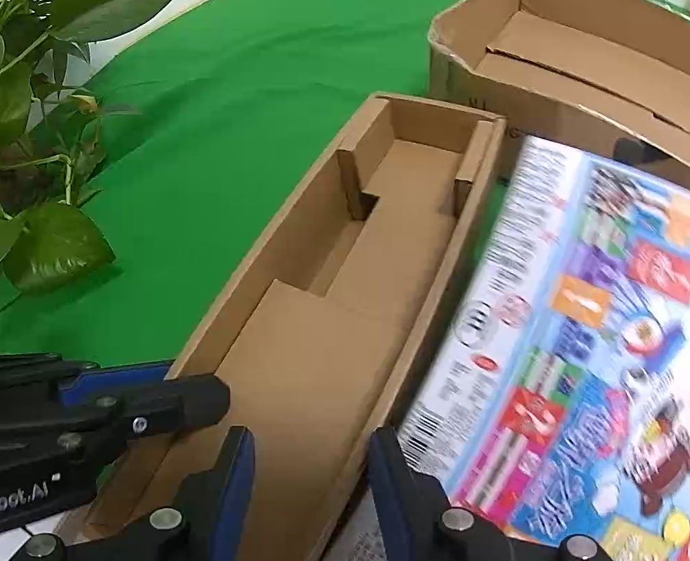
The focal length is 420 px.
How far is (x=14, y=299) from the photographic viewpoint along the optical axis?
0.765 feet

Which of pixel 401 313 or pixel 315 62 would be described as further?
pixel 315 62

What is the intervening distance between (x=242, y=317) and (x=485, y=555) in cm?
13.7

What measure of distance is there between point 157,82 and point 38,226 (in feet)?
0.920

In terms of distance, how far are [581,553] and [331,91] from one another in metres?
0.334

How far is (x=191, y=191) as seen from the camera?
0.266m

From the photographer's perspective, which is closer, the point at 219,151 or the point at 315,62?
the point at 219,151

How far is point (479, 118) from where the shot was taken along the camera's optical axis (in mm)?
192

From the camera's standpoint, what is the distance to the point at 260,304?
0.595ft

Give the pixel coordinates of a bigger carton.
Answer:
(651,78)

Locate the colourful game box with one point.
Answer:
(630,374)

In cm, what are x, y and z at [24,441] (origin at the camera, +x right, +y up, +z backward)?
(-7.6, -3.7, -7.3)

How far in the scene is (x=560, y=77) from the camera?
0.294 metres

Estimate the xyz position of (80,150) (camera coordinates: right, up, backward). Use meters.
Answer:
(-0.226, 0.120, -0.304)

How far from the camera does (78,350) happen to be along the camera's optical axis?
204 mm

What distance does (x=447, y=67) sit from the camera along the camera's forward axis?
20.3cm

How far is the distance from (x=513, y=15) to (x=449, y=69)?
0.917 feet

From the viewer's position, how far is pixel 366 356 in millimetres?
162
